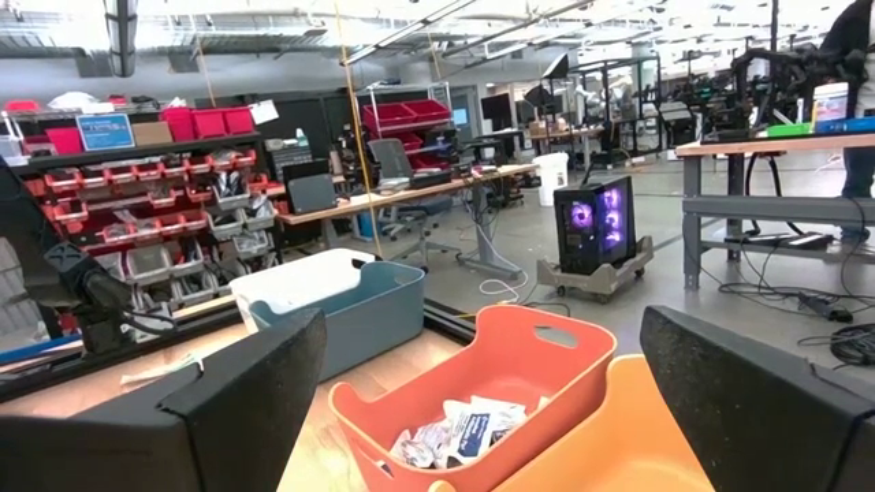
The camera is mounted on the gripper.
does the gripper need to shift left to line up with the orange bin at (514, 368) No
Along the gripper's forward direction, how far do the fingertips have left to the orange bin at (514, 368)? Around 0.275 metres forward.
